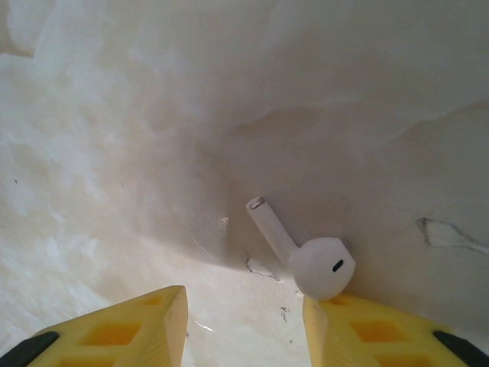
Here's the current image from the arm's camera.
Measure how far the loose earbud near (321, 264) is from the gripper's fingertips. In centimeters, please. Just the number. 2.8
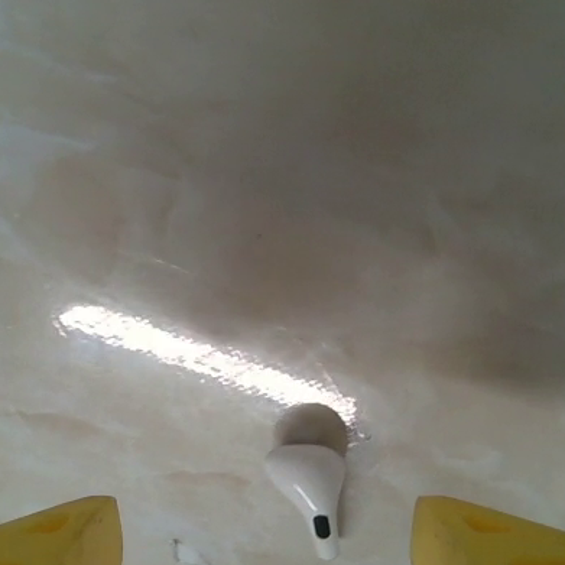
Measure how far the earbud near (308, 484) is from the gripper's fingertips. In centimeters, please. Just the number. 2.3
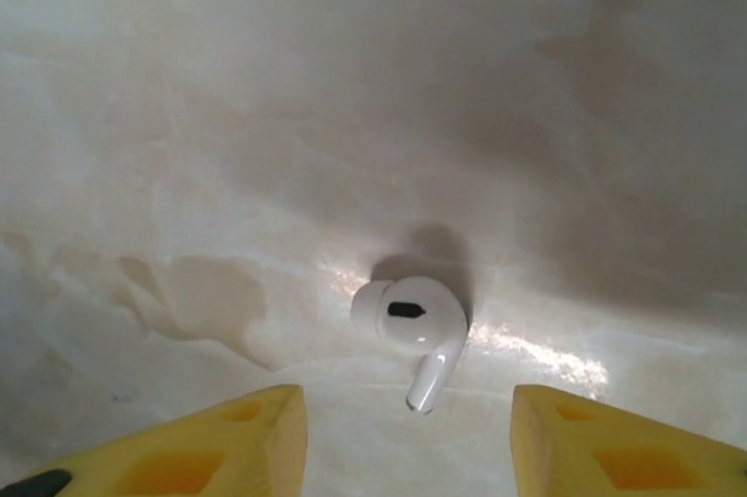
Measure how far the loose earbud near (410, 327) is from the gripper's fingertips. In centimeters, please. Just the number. 1.7
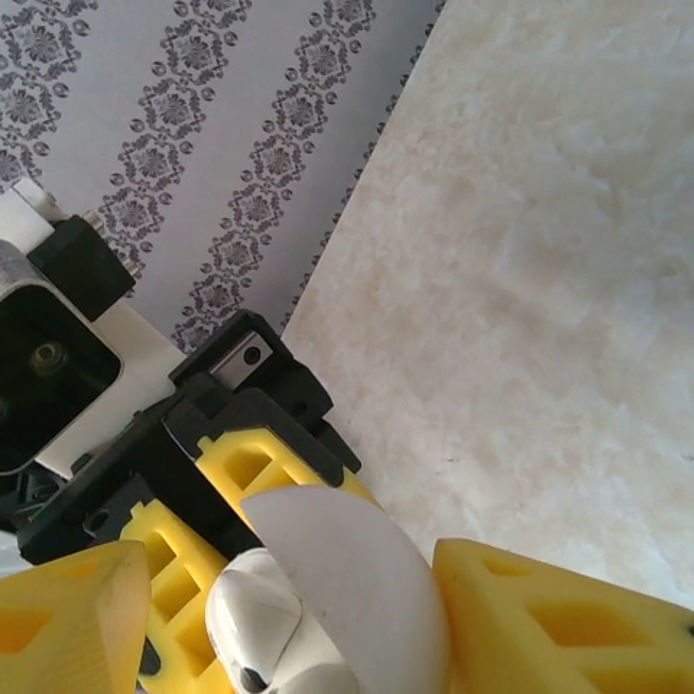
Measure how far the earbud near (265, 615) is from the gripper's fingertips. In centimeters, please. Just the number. 1.0
